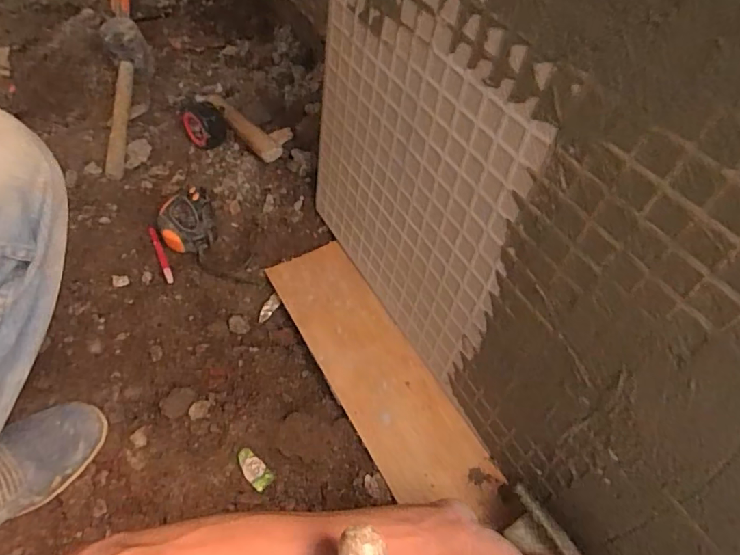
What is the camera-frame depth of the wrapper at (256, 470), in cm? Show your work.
Opposite edges: (238, 452), (269, 486)
True size parallel to the image plane ~ 5.0 cm
Size in pixels = sqrt((269 - 238)**2 + (486 - 452)**2) = 46 px
Focal length ~ 490 px
Distance = focal length * true size / size in pixels = 490 * 5.0 / 46 = 53.3 cm
